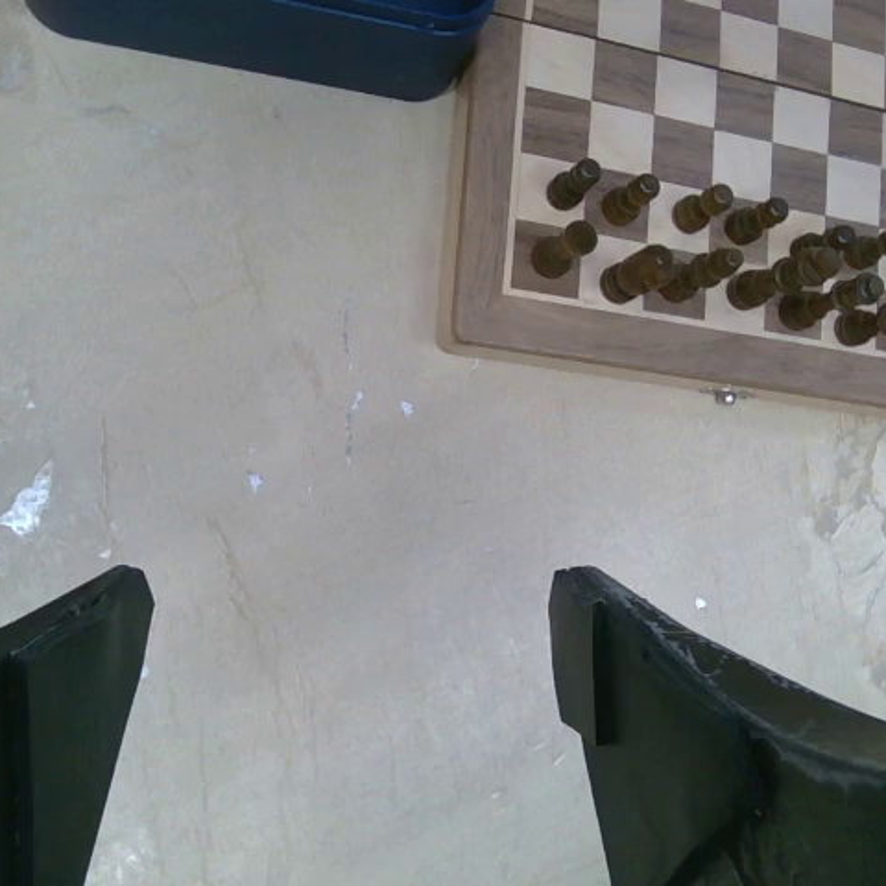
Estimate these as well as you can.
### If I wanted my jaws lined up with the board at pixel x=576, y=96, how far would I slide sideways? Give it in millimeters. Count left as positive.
-84

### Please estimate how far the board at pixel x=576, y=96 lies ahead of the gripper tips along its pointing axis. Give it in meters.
0.263

